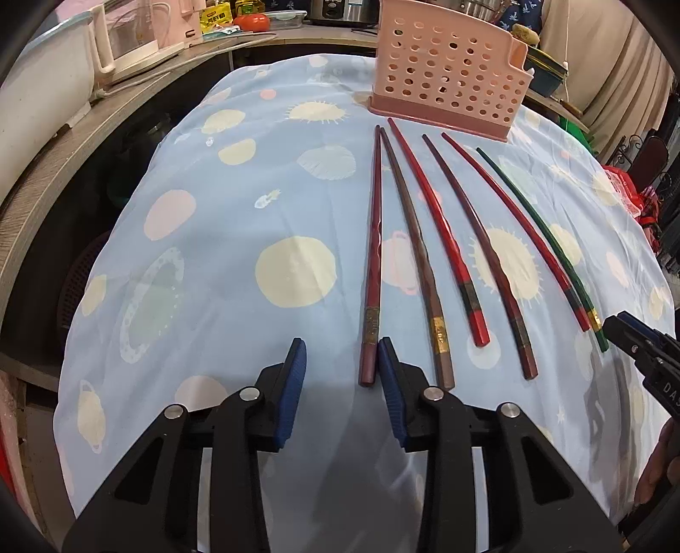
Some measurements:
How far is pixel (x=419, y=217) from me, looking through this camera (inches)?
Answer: That's 6.9 in.
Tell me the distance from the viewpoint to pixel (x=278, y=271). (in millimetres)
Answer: Roughly 146 mm from the viewpoint.
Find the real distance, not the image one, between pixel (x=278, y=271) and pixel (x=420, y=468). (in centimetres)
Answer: ~13.0 cm
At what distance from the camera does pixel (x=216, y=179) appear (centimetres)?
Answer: It's 18.1 cm away.
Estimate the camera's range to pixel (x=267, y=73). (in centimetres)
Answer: The depth is 28.9 cm.
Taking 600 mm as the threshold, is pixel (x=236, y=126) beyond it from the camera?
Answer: no
